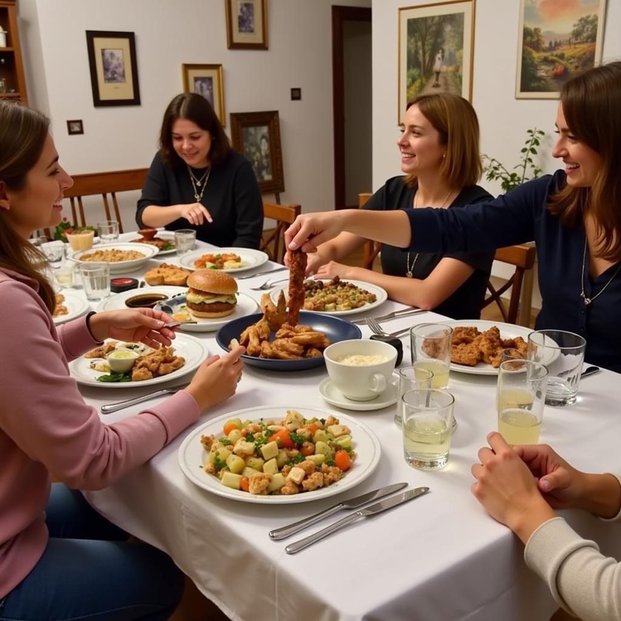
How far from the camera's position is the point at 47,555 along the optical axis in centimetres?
121

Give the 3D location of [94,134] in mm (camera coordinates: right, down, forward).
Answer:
(-1802, -1468, 5363)

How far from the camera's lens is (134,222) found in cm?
588

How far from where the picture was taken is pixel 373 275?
7.36 ft

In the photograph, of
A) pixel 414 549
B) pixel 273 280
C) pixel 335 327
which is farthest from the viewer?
pixel 273 280

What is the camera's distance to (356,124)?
7930 mm

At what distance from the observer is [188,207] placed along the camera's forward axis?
3.02 metres

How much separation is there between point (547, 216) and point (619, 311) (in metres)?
0.38

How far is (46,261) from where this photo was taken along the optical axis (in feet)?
4.56

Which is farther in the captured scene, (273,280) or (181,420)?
(273,280)

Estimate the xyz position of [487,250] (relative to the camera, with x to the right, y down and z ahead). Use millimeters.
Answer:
(597, -201, 2158)

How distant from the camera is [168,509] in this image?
3.77ft

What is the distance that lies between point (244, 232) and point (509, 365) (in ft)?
7.30

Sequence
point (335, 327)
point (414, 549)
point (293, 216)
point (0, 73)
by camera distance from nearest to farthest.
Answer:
point (414, 549), point (335, 327), point (293, 216), point (0, 73)

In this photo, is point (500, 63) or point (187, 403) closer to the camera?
point (187, 403)

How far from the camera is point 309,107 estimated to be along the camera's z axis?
6.68 m

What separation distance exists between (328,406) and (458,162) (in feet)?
4.64

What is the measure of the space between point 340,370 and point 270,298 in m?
0.73

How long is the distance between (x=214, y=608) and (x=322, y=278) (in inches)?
43.9

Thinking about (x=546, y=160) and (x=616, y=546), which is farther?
(x=546, y=160)

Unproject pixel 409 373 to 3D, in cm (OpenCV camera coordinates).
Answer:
(19, 12, 125)

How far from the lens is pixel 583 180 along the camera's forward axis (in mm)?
1734

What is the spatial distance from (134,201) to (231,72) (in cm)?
153
